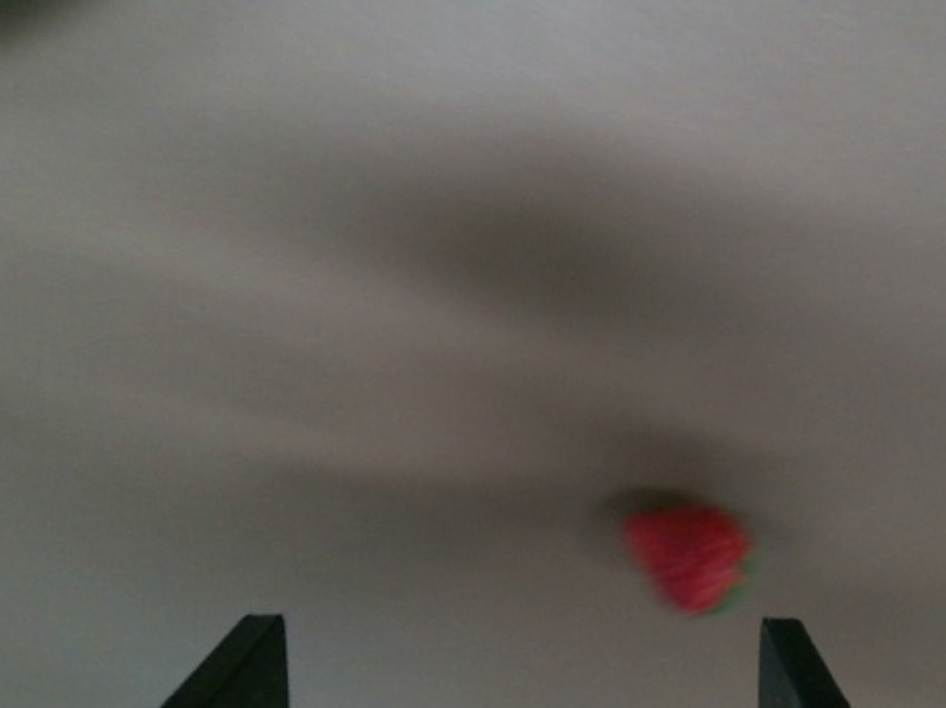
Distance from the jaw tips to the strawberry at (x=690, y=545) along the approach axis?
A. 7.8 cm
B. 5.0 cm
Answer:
A
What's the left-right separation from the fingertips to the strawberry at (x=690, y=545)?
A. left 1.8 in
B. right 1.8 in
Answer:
B
